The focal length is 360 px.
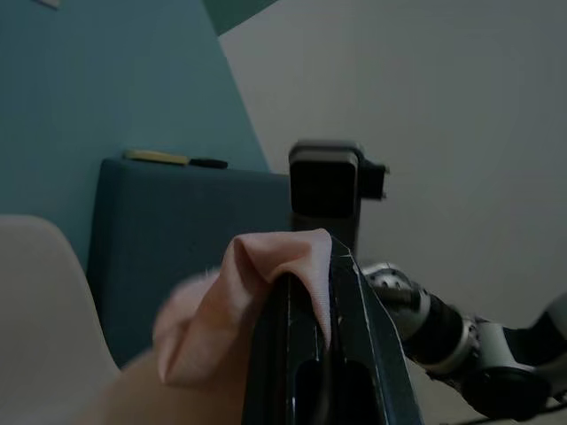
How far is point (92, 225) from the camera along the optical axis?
800 mm

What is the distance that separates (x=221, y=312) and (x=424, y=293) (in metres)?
0.259

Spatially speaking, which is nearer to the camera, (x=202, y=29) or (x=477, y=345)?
(x=477, y=345)

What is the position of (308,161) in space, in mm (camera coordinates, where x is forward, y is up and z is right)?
(206, 28, 13)

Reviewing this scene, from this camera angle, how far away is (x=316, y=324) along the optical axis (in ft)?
0.228

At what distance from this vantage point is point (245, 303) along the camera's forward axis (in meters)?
0.084

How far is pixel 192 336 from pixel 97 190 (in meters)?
0.812

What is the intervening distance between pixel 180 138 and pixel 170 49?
0.659 feet

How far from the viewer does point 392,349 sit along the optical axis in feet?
0.216

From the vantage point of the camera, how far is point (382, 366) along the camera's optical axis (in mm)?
63

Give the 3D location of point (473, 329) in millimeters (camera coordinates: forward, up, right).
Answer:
(306, -101, 160)

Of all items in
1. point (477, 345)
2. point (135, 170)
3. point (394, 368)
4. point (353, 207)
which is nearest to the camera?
point (394, 368)

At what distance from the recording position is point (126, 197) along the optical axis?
77.7 cm

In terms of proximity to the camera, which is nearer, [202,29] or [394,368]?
[394,368]

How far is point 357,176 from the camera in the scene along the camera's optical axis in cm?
20.6

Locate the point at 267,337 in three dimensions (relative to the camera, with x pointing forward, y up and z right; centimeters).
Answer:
(6.9, -2.4, -0.3)

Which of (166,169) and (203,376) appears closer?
(203,376)

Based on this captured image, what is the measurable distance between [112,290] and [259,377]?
2.711ft

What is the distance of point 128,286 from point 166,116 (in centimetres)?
39.8

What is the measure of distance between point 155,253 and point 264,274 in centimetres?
80.0

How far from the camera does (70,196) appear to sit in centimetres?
77.9

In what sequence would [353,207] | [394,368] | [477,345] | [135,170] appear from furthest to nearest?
[135,170] > [477,345] > [353,207] > [394,368]

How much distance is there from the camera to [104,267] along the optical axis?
2.561 ft
